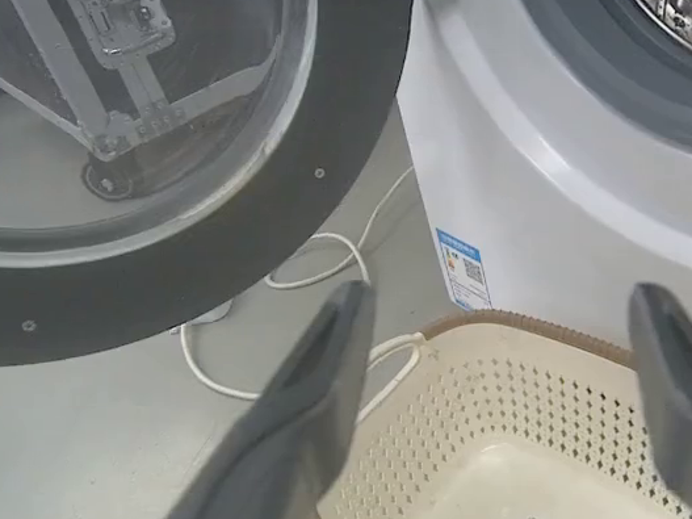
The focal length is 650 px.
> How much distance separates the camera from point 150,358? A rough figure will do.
898 mm.
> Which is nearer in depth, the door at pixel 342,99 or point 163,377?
The door at pixel 342,99.
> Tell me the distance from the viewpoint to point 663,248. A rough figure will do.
419 mm.
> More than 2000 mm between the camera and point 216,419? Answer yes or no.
No.
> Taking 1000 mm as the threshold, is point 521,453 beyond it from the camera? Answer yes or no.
No.
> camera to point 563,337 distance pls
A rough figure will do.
499 mm.
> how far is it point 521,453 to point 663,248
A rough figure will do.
260 mm.
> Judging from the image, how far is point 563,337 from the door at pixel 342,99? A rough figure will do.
252 mm.
